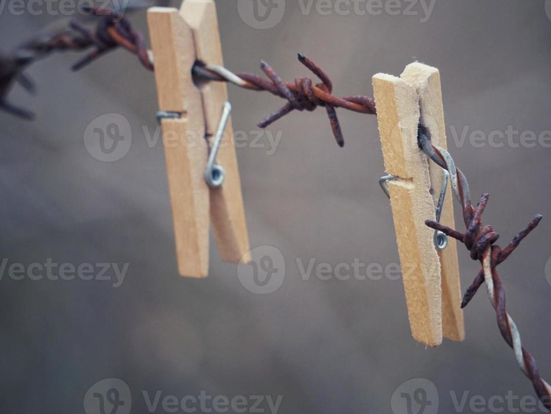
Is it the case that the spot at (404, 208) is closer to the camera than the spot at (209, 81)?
Yes.
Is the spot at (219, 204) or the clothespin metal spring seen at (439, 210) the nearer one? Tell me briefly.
The clothespin metal spring seen at (439, 210), I think.
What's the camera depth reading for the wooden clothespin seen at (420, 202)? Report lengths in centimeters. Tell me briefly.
Close to 26.8 cm.
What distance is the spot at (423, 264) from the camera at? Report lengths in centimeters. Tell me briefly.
Roughly 26.8 cm from the viewpoint.
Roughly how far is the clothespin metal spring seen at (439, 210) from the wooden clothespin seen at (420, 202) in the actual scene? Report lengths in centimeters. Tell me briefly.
Around 0.9 cm.
